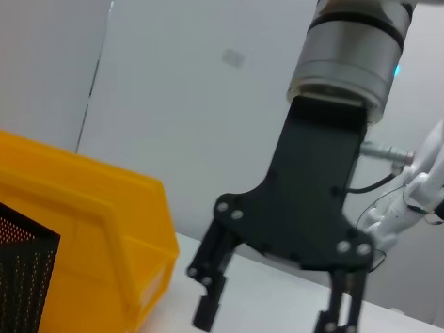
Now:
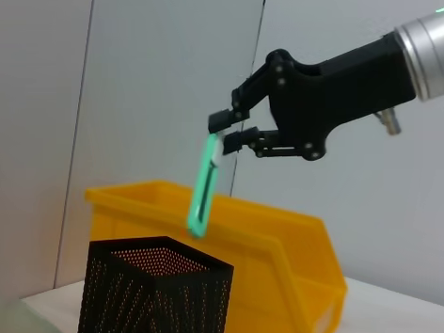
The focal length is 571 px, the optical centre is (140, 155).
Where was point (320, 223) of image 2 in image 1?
[159, 185]
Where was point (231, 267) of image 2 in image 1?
[58, 236]
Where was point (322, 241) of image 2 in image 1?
[159, 204]
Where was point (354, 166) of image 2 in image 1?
[198, 127]
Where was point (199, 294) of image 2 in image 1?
[18, 267]
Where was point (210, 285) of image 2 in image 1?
[31, 256]
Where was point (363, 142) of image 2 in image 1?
[209, 104]
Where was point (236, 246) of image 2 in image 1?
[69, 210]
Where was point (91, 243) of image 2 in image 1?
out of view
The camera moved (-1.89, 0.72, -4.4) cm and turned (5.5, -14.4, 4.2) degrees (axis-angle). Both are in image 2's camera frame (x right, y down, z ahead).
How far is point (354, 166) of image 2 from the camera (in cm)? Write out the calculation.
Same point in image 1: (198, 127)
Lens distortion: small
With the camera's turn undone = (198, 127) rotated by (-5.5, 14.4, -4.2) degrees = (350, 172)
Parallax in y = 172 - 166 = 6 px, too small to triangulate
Estimated depth: about 84.1 cm
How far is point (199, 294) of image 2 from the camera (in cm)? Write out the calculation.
Same point in image 1: (18, 267)
Lens distortion: small
With the camera's turn undone = (18, 267) rotated by (-5.5, 14.4, -4.2) degrees = (173, 326)
Parallax in y = 326 - 294 = 32 px
Pixels from centre = 326 - 155 = 171 px
Depth = (focal length * move down - pixels from centre * move ahead) / parallax = (571 * 0.72 - 171 * (-4.4)) / 32 = (411.12 - (-752.4)) / 32 = 1163.52 / 32 = 36.4 cm
